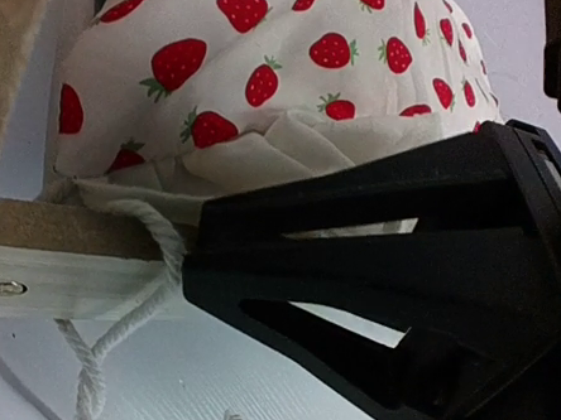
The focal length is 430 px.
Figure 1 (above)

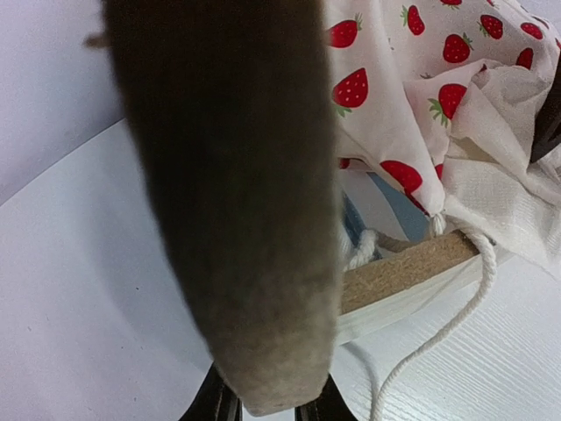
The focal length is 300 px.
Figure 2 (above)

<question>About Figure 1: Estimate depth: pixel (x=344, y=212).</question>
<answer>3.9 inches</answer>
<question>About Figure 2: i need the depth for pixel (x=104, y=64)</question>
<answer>11.8 inches</answer>
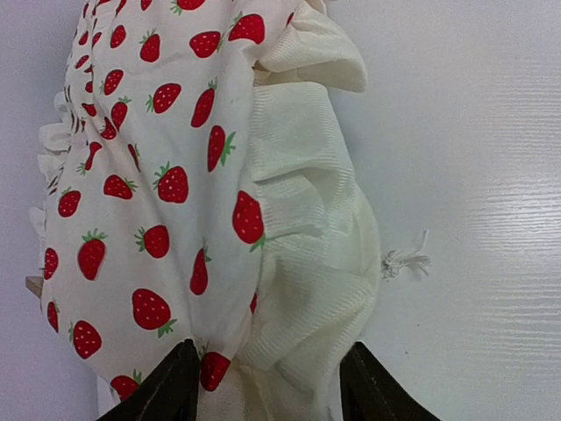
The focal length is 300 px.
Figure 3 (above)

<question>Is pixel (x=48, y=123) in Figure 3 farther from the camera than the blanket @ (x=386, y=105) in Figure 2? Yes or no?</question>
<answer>Yes</answer>
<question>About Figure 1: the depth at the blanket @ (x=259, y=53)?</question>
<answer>5.5 inches</answer>
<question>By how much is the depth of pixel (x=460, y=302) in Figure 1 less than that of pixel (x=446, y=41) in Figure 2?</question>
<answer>1.9 inches</answer>
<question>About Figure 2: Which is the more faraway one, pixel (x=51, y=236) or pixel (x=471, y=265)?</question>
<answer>Pixel (x=51, y=236)</answer>
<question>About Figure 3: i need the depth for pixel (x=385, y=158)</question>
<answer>9.5 inches</answer>
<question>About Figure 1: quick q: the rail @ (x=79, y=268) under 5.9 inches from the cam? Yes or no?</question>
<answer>Yes</answer>
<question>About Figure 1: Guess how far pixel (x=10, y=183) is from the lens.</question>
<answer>7.9 inches</answer>
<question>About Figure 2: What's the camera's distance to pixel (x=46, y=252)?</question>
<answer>8.8 inches</answer>
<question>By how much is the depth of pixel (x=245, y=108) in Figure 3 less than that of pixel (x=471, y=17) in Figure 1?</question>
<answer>19.4 inches</answer>
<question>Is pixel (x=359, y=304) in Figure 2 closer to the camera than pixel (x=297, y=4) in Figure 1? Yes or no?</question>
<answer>Yes</answer>
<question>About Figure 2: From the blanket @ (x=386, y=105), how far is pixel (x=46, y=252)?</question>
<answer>11.5 inches</answer>
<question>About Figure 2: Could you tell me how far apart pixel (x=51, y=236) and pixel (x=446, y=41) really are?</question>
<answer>13.5 inches</answer>
